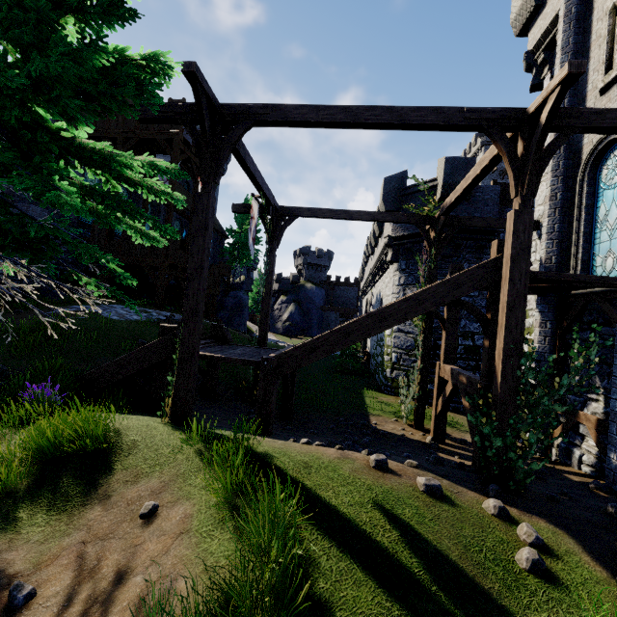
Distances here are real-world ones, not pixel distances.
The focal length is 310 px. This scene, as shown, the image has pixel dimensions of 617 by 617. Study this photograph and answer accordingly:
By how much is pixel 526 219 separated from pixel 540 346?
5661mm

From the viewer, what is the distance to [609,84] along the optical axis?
8.21 m

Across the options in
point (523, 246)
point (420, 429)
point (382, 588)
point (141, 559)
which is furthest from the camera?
point (420, 429)

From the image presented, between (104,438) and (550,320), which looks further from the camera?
(550,320)

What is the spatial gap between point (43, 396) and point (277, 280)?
55.0 meters

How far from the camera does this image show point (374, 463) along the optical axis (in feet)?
15.9

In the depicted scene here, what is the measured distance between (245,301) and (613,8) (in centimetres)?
3709

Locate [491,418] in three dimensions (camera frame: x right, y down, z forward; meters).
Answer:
(3.38, 2.04, 5.70)

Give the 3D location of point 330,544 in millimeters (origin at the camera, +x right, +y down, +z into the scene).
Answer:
(227, 2465, 3227)

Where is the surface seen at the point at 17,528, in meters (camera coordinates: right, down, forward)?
(-3.46, 2.62, 3.67)

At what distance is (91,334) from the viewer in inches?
430

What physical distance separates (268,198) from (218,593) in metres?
9.97

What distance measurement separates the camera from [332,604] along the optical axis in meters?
2.63

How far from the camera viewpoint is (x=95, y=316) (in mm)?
12312

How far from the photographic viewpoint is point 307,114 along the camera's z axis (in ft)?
20.2

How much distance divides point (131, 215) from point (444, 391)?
29.7 feet

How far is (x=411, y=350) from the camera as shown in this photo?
15711 millimetres

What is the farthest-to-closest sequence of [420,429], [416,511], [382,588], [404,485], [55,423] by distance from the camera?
1. [420,429]
2. [55,423]
3. [404,485]
4. [416,511]
5. [382,588]

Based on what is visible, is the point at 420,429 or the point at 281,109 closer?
the point at 281,109

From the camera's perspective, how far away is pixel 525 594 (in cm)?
320

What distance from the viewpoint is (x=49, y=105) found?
3496 mm

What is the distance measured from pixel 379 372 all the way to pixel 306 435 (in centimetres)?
1162

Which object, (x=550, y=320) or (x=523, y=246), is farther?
(x=550, y=320)
